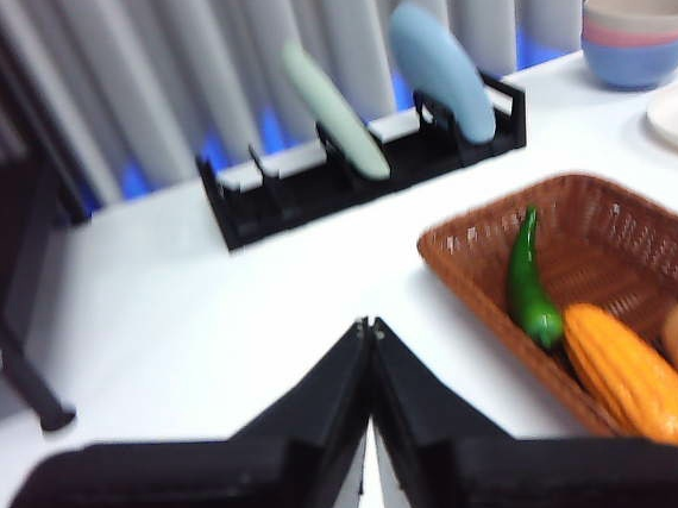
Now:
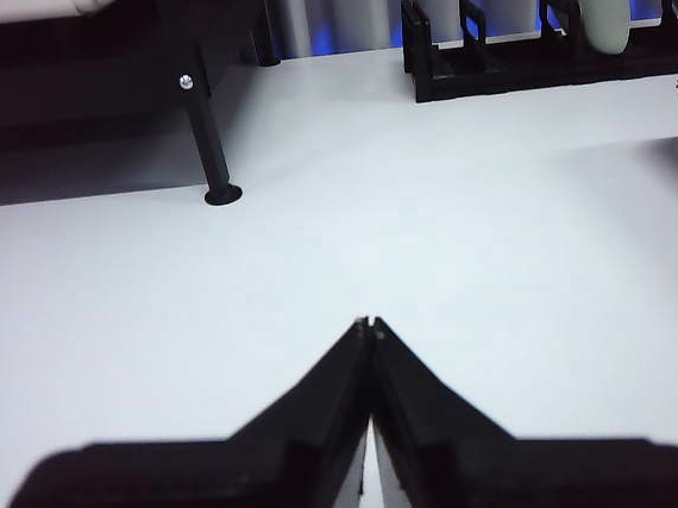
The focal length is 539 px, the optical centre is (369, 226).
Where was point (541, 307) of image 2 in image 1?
hidden
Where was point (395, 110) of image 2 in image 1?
[211, 260]
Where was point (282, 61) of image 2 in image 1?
[93, 213]
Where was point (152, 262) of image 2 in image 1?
out of view
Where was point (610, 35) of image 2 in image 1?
[373, 168]
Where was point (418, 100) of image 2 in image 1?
[230, 248]
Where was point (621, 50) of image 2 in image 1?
[386, 176]
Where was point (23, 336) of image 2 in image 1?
out of view
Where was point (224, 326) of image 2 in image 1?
out of view
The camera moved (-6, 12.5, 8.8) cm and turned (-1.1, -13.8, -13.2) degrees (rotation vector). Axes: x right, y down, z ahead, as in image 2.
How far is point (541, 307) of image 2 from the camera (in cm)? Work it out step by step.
Match in image 1: hidden, so can't triangulate
Depth by eye ≈ 28.3 cm
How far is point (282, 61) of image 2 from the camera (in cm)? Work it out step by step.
Match in image 1: (93, 213)
Lens distortion: small
With the camera's turn undone = (93, 213) rotated by (1.1, 13.8, 13.2) degrees = (250, 161)
Disparity in y = 161 − 61 = 100 px
Pixels from centre = 161 − 226 = -65 px
Depth = (focal length × move down − pixels from centre × move ahead) / disparity = (539 × 12.5 − (-65) × 8.8) / 100 = (6737.5 − (-572)) / 100 = 7309.5 / 100 = 73.1 cm
